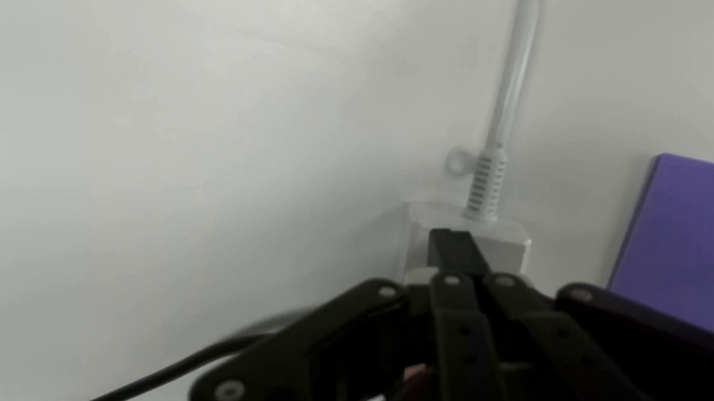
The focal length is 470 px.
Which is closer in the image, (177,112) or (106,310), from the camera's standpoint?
(177,112)

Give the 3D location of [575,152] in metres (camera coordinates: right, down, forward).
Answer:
(0.099, -0.022, 0.209)

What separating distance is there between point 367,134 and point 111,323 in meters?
0.164

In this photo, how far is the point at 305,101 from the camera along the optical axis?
21.1 centimetres

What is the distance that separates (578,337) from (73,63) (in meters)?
0.229

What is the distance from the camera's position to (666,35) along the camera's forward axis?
0.197 meters

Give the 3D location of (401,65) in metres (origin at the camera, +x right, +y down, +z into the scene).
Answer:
(0.020, -0.059, 0.205)

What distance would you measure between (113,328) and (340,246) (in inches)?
5.01

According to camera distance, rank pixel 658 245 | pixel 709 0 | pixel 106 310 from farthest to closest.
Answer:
pixel 106 310 → pixel 658 245 → pixel 709 0

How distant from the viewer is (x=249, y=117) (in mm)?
214

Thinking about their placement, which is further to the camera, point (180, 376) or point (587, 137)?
point (180, 376)

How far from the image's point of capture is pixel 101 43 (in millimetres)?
212

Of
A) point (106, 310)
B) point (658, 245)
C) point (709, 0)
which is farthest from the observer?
point (106, 310)

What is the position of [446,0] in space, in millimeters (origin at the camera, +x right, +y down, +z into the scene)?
(38, -85, 198)

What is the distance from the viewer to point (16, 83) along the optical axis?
0.218m

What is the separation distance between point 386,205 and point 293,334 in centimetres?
12.3

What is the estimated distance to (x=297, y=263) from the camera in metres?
0.228

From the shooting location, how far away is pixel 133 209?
22.8 centimetres

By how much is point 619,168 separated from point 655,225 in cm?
3.3

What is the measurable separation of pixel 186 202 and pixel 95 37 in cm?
8.2

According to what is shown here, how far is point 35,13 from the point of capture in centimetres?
21.1

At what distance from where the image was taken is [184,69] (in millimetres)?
212

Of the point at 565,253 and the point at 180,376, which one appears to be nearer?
the point at 565,253
